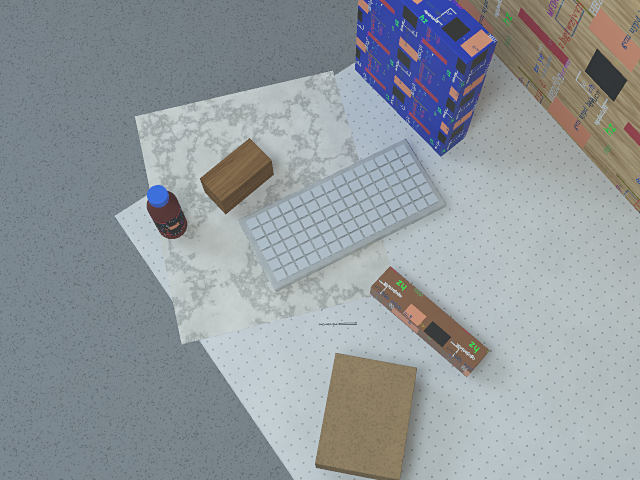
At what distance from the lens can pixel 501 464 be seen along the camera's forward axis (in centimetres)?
122.4

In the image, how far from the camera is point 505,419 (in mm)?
1245

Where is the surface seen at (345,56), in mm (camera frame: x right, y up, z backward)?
(67, 484, -2258)

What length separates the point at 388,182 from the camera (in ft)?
4.438

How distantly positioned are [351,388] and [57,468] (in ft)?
3.315

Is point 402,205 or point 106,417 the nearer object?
point 402,205

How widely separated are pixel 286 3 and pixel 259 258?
120.1 centimetres

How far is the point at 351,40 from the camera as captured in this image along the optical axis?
2.274 m

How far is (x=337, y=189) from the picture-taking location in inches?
53.27

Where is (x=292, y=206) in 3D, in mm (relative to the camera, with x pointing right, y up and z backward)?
(-43, 53, -1344)

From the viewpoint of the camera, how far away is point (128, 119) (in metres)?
2.205

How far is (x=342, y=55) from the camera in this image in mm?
2259

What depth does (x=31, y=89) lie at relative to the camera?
2.238 m

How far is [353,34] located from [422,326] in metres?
1.231

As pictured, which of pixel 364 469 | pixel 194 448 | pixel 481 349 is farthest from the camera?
pixel 194 448

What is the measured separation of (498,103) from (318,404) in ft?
1.889

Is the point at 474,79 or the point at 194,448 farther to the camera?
the point at 194,448
